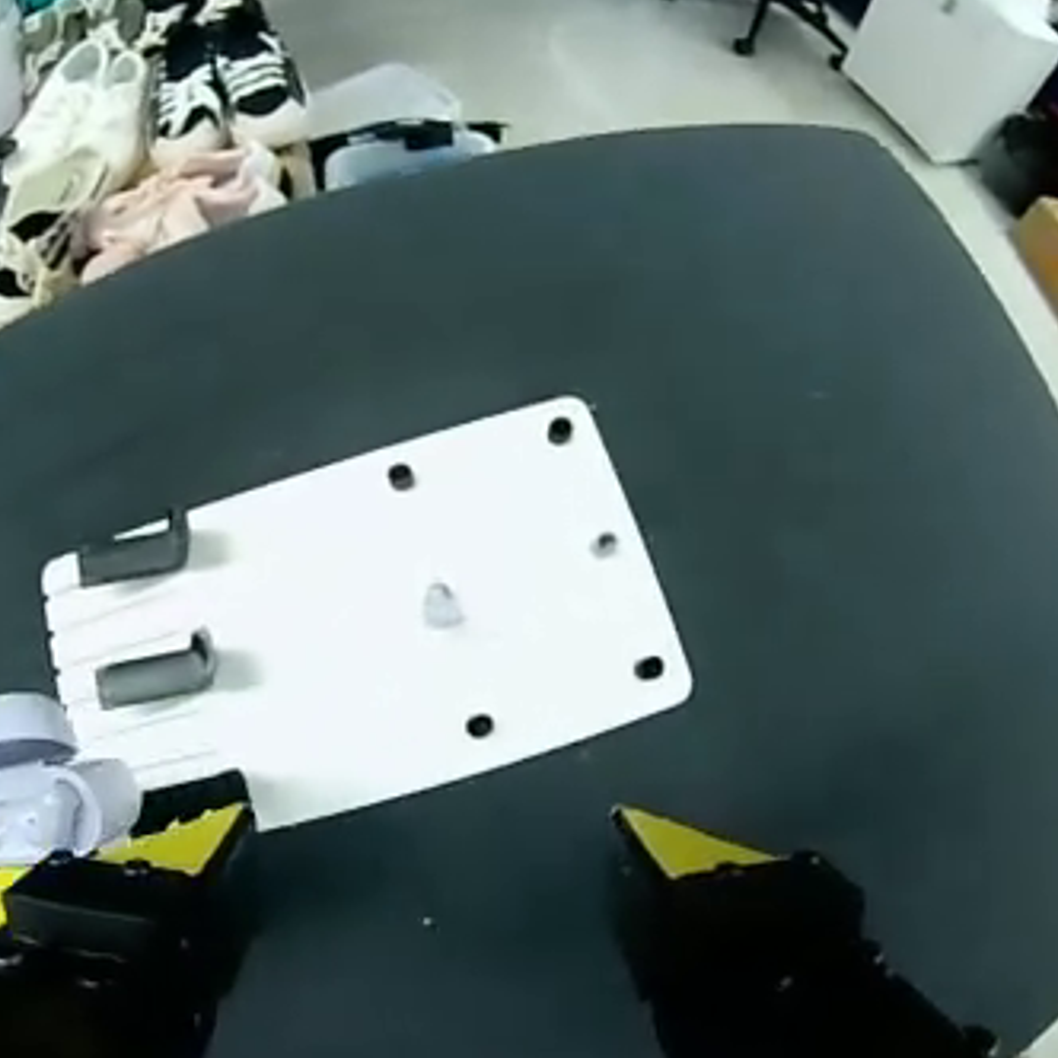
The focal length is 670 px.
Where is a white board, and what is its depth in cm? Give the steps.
Position in the image: (368, 689)
Edges: (308, 473), (409, 791)
Size in the image = √((409 - 308)² + (791 - 473)²) = 334 px
Real size ≈ 15.8 cm
Depth = focal length × real size / size in the image = 670 × 15.8 / 334 = 31.7 cm
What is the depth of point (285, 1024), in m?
0.267
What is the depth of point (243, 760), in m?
0.291
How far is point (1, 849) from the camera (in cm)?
13.2
